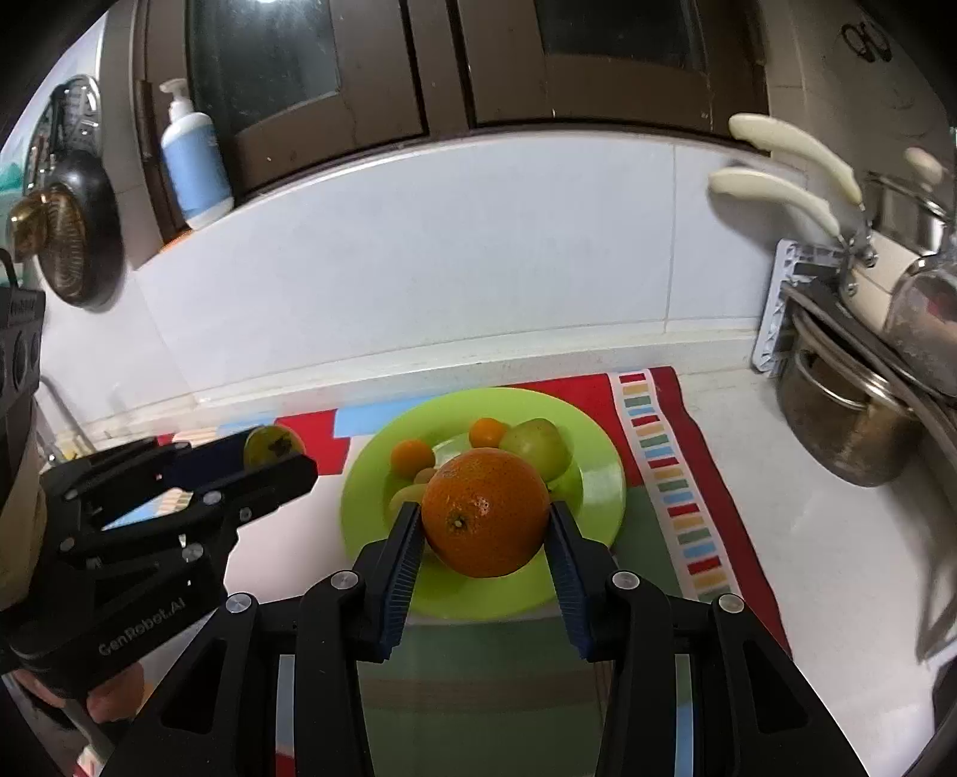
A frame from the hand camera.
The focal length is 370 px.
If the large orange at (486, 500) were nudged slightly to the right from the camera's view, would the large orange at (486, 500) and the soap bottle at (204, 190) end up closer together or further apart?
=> Further apart.
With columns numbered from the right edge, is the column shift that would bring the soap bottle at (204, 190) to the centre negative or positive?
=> Negative.
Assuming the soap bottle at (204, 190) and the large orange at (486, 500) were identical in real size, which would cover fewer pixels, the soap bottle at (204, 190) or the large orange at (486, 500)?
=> The soap bottle.
